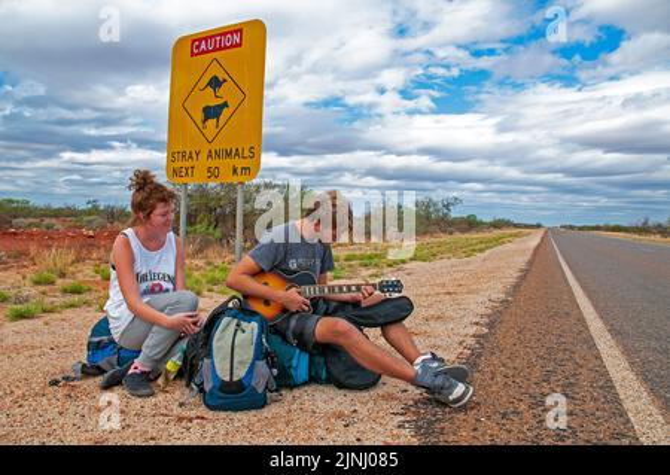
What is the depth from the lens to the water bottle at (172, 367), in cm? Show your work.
Edge pixels: (185, 340), (161, 389)
True span across the line of sight: about 38.9 cm
Span in the image = sqrt((185 - 161)^2 + (389 - 340)^2) = 55 px
Focal length: about 610 px
Distance from the camera = focal length * true span / span in the image = 610 * 38.9 / 55 = 431.4 cm
